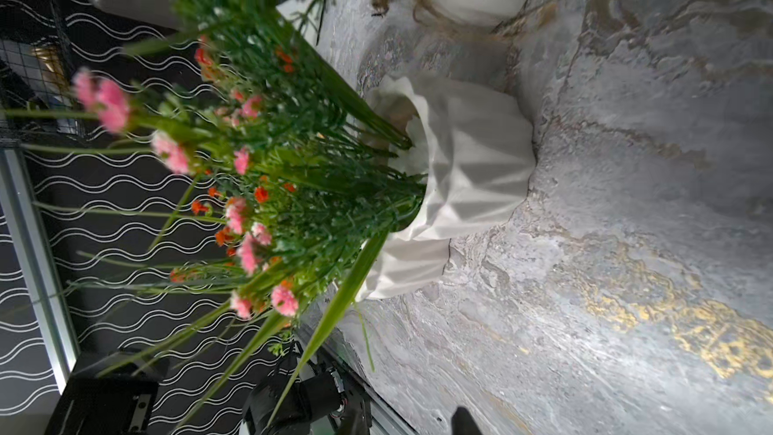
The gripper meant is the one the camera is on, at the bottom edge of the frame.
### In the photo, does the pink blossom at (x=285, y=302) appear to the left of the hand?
Yes.

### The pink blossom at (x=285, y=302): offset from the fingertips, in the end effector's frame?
Left 0.042 m; up 0.032 m; forward 0.018 m.

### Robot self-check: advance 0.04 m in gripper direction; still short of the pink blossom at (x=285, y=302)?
No.

